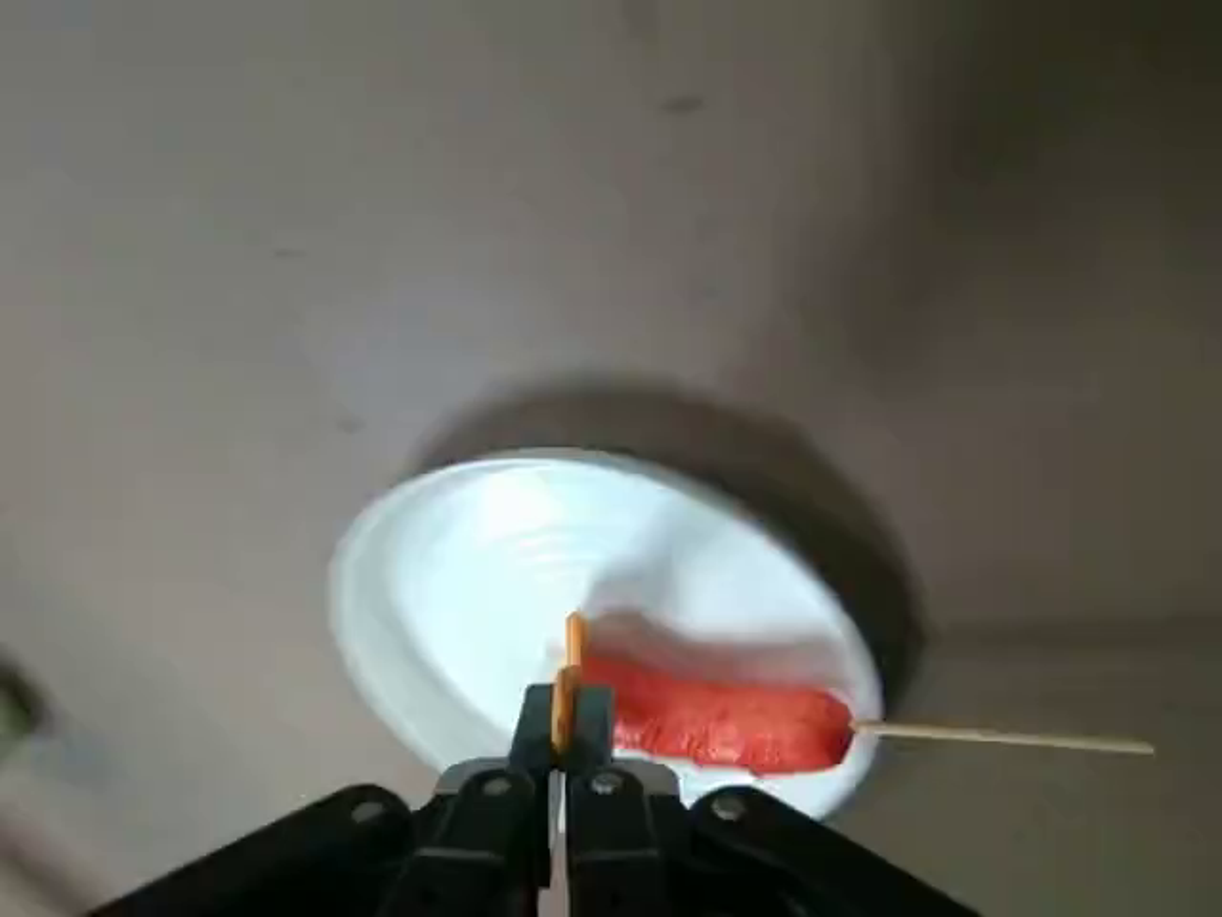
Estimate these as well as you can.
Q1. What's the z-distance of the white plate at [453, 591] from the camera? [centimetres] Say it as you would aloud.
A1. twenty-six centimetres

